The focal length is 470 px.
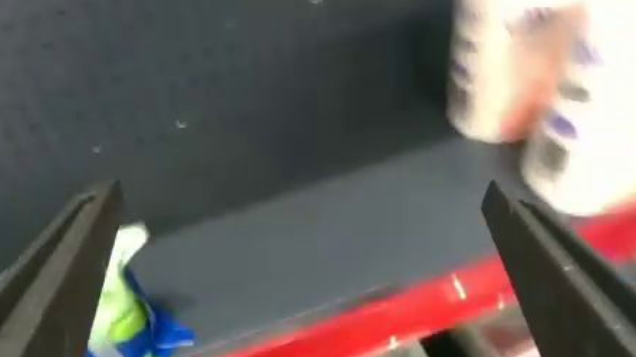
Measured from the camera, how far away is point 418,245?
1.245ft

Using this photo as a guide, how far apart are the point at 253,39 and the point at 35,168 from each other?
275mm

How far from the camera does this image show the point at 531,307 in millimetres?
112

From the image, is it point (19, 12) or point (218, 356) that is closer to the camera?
point (218, 356)

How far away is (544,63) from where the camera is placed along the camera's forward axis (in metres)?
0.42

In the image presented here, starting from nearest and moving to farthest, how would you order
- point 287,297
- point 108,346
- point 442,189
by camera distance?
point 108,346 → point 287,297 → point 442,189

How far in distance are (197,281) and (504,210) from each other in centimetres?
28.8

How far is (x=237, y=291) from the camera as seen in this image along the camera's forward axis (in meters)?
0.35

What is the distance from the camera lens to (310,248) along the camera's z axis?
0.39 meters

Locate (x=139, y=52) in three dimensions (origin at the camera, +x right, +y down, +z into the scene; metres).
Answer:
(-0.181, -0.127, 0.477)

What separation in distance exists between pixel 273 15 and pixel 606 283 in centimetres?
46.9

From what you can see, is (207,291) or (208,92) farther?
(208,92)

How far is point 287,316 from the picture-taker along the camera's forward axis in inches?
13.13

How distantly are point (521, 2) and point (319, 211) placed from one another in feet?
0.74

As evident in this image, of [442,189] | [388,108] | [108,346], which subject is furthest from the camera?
[388,108]

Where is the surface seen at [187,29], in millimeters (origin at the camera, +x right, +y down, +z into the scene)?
(-133, -150, 484)

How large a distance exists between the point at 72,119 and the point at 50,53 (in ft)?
0.23

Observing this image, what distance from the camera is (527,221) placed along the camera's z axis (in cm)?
11.5

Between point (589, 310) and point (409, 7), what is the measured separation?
1.713ft

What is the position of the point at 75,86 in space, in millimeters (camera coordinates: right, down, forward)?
(-247, -93, 469)

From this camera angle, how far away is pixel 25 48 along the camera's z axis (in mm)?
436

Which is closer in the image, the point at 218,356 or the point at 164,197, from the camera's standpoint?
the point at 218,356

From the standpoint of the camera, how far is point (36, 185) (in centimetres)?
48.2
